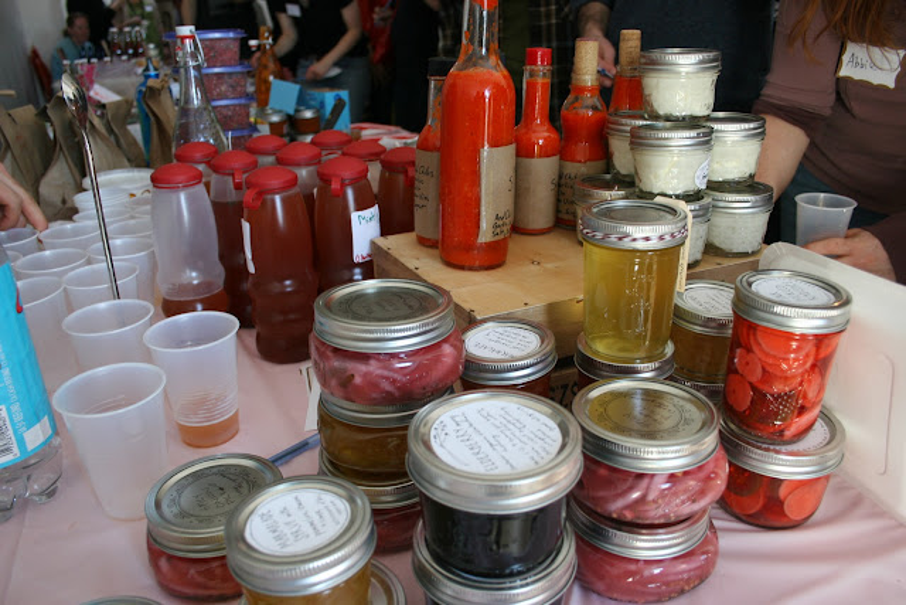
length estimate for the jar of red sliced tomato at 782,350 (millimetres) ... 104
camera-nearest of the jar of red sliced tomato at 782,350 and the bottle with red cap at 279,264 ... jar of red sliced tomato
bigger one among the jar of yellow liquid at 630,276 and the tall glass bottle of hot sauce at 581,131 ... tall glass bottle of hot sauce
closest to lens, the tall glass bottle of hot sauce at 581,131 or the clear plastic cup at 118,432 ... clear plastic cup
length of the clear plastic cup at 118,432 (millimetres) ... 102
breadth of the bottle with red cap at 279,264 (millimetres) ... 58
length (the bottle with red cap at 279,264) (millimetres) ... 175
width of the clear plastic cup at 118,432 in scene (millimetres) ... 63
